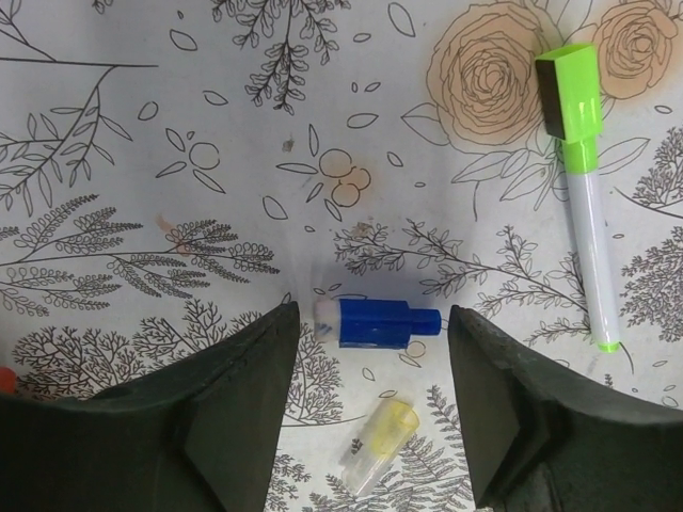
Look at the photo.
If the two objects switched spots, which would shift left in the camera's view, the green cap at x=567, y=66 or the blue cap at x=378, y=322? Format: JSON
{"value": "the green cap"}
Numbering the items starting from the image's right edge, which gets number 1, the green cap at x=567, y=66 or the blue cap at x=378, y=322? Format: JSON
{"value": "the green cap"}
